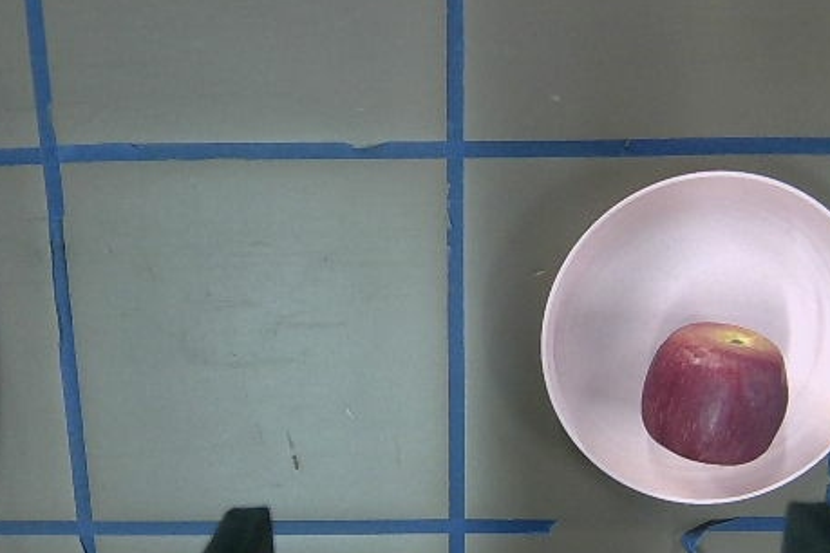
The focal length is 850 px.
<question>Can I get the width of the apple? (in m) Format: JSON</question>
<answer>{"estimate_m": 0.073}</answer>
